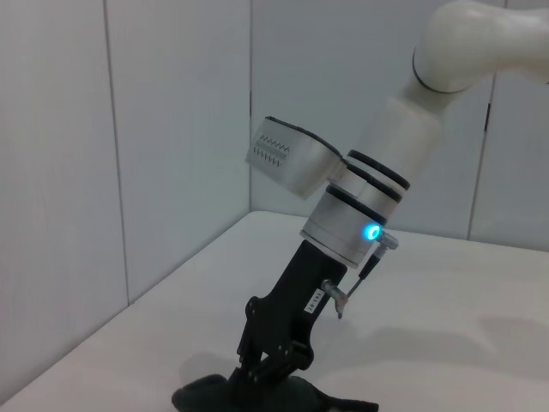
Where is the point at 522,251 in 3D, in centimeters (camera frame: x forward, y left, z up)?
(87.5, -42.1, -7.2)

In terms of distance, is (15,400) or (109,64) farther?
(109,64)

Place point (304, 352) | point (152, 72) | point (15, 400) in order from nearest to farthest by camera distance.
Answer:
point (304, 352), point (15, 400), point (152, 72)

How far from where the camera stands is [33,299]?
0.522 meters

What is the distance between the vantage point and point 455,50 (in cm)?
39.4

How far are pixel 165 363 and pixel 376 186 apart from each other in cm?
30.3

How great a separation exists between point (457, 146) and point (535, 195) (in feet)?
0.484

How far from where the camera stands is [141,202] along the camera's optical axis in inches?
26.47

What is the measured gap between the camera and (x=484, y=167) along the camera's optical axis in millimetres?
863

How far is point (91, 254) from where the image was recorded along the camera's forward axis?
0.595m

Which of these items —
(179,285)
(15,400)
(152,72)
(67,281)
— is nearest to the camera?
(15,400)

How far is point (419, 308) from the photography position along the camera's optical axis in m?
0.691

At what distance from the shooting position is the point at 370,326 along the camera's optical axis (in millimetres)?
644

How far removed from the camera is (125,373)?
0.546 m

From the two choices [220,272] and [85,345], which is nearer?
[85,345]

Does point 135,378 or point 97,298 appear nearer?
point 135,378

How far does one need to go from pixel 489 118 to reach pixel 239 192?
0.443 m

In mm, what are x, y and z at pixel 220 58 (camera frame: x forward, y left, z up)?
(824, 76, 235)

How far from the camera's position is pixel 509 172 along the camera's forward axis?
852mm

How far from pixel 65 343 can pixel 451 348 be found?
0.433 metres

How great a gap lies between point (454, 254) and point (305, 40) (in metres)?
0.434

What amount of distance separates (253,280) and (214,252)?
4.38 inches

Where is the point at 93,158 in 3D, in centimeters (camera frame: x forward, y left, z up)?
(57.4, 19.2, 5.5)
